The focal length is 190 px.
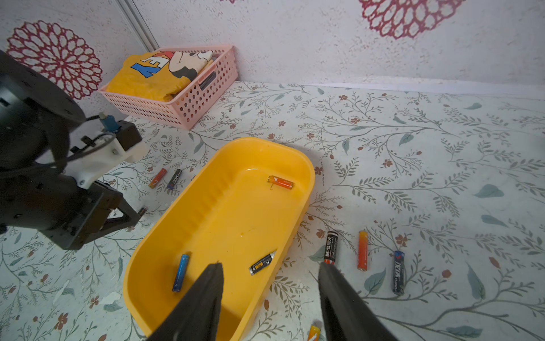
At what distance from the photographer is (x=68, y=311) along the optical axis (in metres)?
0.277

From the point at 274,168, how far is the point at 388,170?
18.1 centimetres

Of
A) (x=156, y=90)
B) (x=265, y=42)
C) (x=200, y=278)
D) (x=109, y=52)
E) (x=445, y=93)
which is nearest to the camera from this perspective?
(x=200, y=278)

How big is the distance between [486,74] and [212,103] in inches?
22.87

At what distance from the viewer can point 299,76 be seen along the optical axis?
0.517 metres

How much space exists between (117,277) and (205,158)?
0.232 m

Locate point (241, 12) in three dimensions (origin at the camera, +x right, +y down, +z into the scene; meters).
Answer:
(-0.069, -0.352, 0.464)

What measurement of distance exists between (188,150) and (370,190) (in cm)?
37.9

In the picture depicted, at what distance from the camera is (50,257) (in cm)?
34.2

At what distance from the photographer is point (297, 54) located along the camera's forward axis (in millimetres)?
479

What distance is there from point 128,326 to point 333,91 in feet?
1.724

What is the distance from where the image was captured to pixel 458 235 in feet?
0.743

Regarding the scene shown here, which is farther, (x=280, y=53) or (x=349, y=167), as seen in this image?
(x=280, y=53)

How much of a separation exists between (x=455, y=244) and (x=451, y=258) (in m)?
0.018

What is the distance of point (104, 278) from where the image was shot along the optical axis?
0.295m

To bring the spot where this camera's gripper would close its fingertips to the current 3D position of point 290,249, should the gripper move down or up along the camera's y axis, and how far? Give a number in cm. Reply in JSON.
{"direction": "down", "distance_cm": 5.4}

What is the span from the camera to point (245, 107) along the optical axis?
48.7cm

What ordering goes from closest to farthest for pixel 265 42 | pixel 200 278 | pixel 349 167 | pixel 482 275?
1. pixel 200 278
2. pixel 482 275
3. pixel 349 167
4. pixel 265 42

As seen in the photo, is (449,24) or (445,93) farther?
(445,93)

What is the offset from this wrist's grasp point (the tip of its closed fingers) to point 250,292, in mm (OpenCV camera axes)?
(-26, 97, 146)

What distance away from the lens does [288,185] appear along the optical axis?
12.19 inches

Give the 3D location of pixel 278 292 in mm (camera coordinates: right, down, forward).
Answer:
(11, 143, 233)

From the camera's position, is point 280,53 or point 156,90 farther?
point 280,53

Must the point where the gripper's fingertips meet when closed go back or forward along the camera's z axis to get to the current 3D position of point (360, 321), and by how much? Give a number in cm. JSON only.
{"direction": "back", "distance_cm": 3.4}

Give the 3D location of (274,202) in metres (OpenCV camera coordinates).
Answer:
(0.008, 0.053, 0.306)

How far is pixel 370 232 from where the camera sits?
251 mm

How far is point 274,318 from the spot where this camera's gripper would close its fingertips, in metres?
0.167
